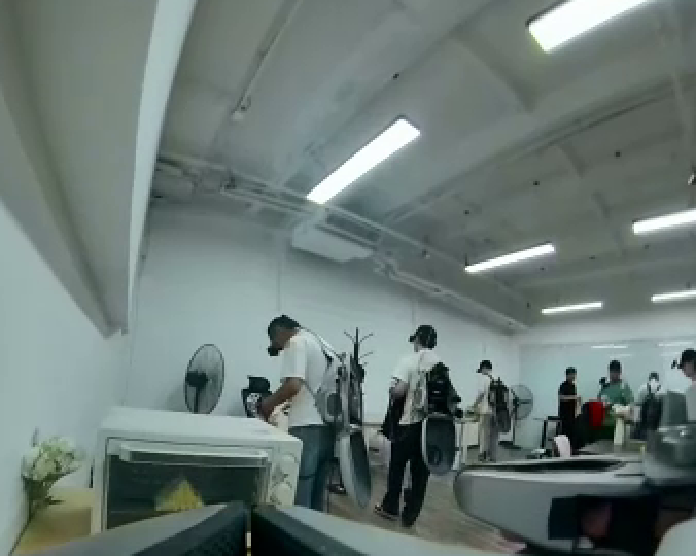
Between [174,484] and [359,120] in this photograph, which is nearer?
[174,484]

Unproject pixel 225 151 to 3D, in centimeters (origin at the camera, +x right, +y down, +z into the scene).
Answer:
(-106.2, -123.4, 276.7)

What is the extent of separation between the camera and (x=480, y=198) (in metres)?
3.819

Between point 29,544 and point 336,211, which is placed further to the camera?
point 336,211

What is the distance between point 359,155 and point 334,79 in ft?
1.928

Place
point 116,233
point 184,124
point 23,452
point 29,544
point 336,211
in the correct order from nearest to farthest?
point 29,544 < point 23,452 < point 116,233 < point 184,124 < point 336,211

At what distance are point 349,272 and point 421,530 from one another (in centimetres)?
330.4

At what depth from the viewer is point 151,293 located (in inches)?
116.27

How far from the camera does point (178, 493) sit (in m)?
0.439

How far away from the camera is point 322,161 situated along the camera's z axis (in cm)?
309.5

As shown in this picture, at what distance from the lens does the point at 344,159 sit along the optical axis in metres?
2.619

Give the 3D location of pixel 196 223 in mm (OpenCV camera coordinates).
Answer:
(-1767, -734, 3512)

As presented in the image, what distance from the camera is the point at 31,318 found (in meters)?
0.392

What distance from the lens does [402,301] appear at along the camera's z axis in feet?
16.523

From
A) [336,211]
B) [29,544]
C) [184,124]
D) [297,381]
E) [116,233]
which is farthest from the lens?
[336,211]

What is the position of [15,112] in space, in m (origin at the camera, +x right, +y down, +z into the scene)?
(-0.381, -0.250, 0.241)

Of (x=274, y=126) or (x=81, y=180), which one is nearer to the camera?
(x=81, y=180)

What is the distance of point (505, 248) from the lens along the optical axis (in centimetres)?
490.1

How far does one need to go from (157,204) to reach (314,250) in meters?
2.053

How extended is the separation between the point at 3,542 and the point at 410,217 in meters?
4.428

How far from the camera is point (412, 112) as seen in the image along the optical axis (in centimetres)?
261.0

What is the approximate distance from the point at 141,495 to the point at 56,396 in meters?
0.479

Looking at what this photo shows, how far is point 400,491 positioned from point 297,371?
5.884ft
